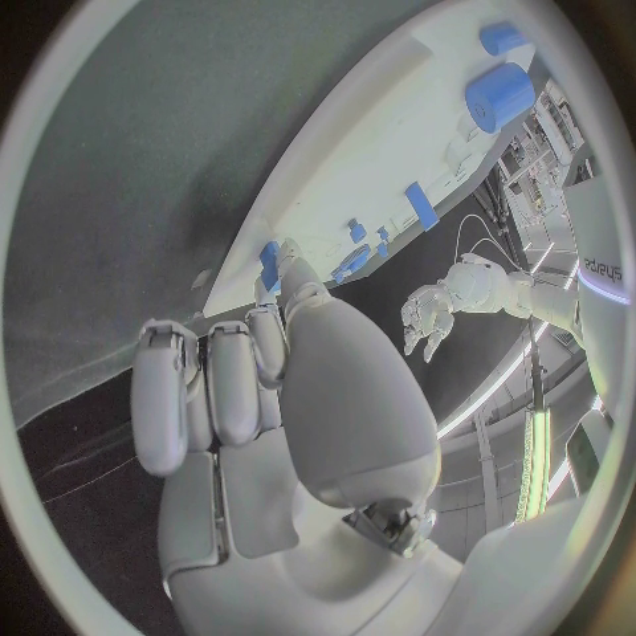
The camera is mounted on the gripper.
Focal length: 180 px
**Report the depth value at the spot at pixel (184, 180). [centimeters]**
5.3

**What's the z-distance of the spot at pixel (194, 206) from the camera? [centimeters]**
6.6

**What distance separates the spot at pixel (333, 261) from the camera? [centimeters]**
26.7

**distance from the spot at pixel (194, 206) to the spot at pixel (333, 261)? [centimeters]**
22.1

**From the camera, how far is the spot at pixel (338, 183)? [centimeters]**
9.1

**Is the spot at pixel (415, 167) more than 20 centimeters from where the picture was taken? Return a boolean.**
false

